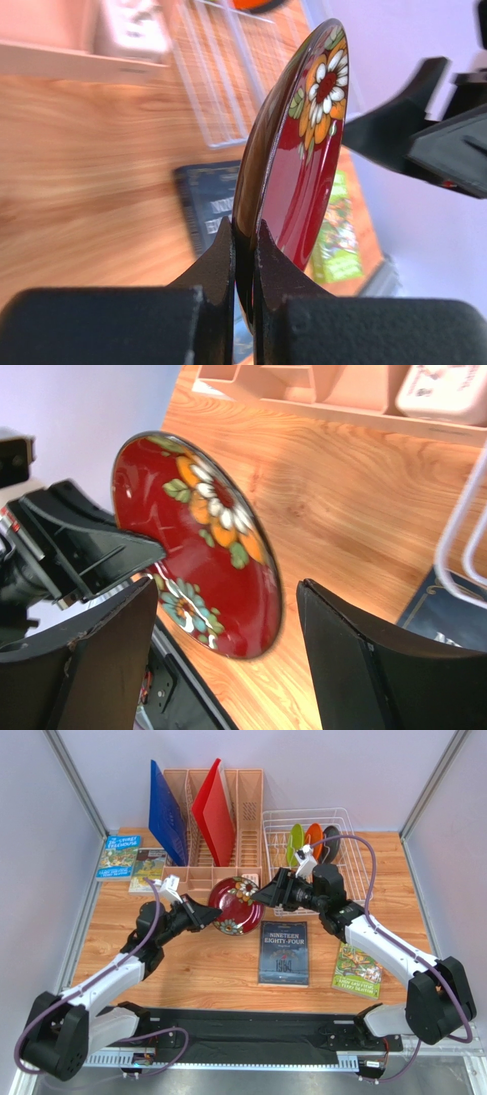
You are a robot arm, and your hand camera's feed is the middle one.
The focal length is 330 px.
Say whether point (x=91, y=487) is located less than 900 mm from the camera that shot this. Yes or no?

yes

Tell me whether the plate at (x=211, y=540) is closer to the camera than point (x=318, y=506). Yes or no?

yes

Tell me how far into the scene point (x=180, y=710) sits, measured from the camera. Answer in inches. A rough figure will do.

19

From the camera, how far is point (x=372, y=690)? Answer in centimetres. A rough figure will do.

7

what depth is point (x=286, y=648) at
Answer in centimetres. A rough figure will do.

37

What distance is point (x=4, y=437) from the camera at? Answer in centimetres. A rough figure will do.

25

